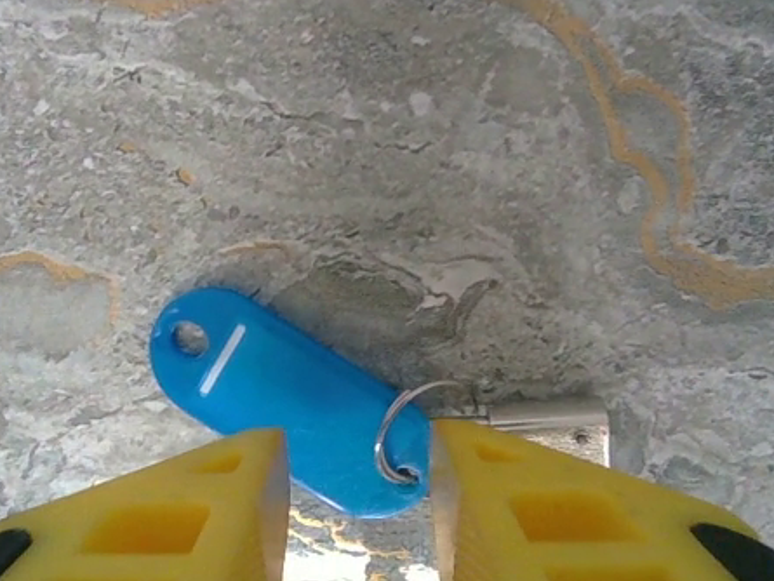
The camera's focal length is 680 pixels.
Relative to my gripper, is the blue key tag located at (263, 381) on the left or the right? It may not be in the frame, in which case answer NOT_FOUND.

Left

